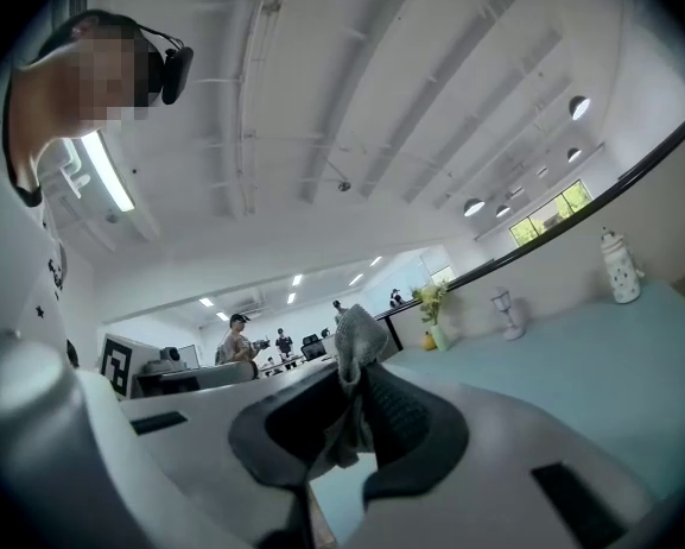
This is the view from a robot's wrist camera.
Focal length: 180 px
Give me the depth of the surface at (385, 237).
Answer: 3.77m
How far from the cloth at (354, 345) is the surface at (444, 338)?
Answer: 0.77m
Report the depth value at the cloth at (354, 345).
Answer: 0.10m
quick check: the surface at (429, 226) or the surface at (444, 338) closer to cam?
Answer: the surface at (444, 338)
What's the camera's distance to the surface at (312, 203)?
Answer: 3.38m
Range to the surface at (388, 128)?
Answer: 2.57m
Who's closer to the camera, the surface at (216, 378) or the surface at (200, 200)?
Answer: the surface at (216, 378)
